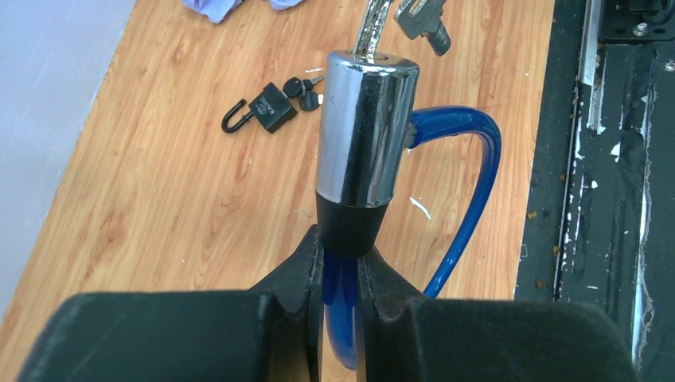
Query: A curtain drawn across the picture starting from the left side would cover which first, the black padlock or the key seen at 413,17? Format: JSON
Result: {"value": "the black padlock"}
Query: Tearing strips off a print of this image starting at its top, which of the chrome cylinder seen at 371,83 or the key seen at 413,17 is torn away first? Format: JSON
Result: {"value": "the key"}
Query: If someone named the wrong side of the black padlock for the key seen at 413,17 from the camera's view, which side would the error say: left or right? Format: JSON
Result: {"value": "left"}
Query: Assuming they are the same real size, which would fill more of this camera's frame, the chrome cylinder seen at 371,83 or the black padlock? Format: JSON
Result: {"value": "the chrome cylinder"}
Query: Were the two exactly the same model, which would appear bigger in this gripper's view, the chrome cylinder seen at 371,83 or the black padlock? Format: JSON
Result: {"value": "the chrome cylinder"}
Query: Measuring distance in pixels from the image's bottom edge, which of the chrome cylinder seen at 371,83 or the key seen at 413,17 is farther? Format: JSON
Result: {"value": "the key"}
